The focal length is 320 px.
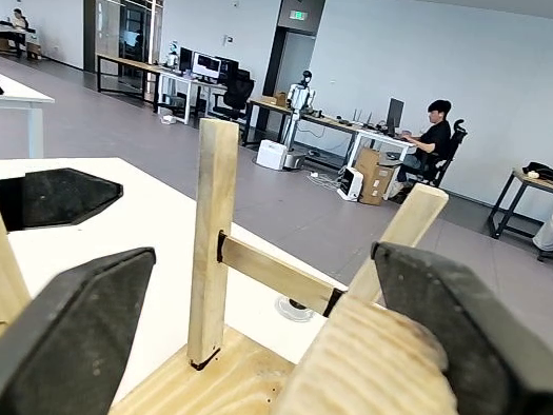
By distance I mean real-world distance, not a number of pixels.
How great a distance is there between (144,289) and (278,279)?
137 millimetres

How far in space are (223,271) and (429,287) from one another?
20.1 cm

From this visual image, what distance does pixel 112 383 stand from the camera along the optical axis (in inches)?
2.90

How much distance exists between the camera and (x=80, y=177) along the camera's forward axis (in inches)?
6.37

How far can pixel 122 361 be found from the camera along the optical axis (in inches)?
3.09

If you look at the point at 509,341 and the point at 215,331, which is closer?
the point at 509,341

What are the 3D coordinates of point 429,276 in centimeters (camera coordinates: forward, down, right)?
(7.1, 1.5, 3.4)

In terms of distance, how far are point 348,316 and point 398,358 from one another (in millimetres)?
13

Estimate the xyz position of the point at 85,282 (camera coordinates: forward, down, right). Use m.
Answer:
(0.067, 0.016, -0.040)

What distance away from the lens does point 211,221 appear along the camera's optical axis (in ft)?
0.739

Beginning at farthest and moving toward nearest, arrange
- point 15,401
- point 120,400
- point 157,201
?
1. point 157,201
2. point 120,400
3. point 15,401

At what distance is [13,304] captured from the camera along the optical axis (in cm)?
13.3

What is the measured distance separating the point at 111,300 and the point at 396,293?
7.1 centimetres

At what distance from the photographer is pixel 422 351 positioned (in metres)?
0.065

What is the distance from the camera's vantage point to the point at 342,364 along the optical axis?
2.54 inches

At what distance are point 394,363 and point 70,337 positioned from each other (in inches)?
2.51

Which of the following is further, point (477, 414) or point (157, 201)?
point (157, 201)

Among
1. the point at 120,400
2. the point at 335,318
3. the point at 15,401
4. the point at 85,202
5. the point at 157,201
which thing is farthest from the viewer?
the point at 157,201

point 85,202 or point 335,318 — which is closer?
point 335,318

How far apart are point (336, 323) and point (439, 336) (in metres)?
0.021

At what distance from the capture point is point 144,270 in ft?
0.299

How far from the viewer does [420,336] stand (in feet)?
0.222

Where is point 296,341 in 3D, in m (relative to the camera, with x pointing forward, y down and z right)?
(0.374, 0.160, 0.024)
